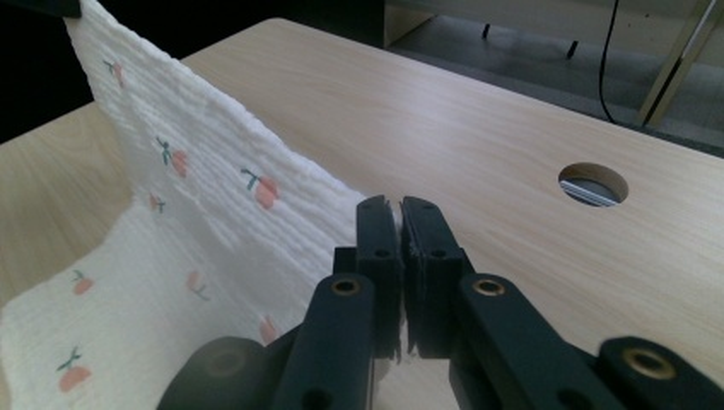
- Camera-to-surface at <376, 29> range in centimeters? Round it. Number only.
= 121
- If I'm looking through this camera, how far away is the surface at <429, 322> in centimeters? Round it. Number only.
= 8
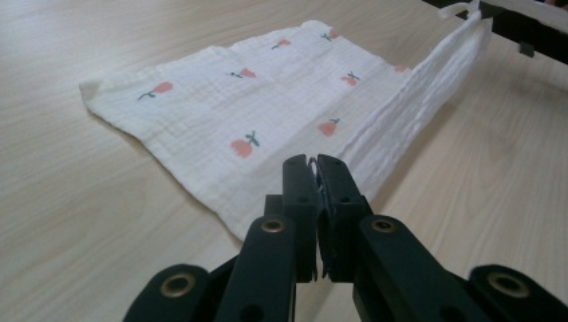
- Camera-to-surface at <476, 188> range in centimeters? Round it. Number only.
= 24
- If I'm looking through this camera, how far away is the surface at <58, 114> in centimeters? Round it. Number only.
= 21
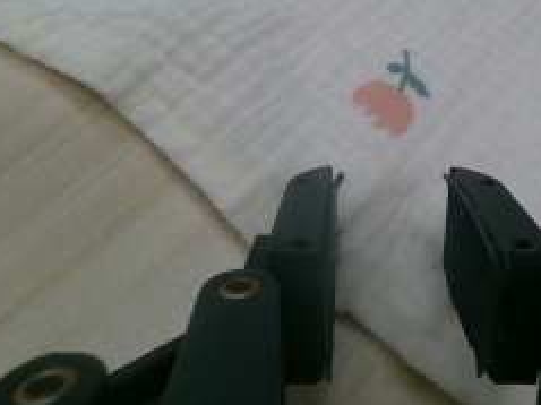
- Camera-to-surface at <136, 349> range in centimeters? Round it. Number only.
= 11
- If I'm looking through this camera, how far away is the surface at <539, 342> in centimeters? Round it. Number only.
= 7
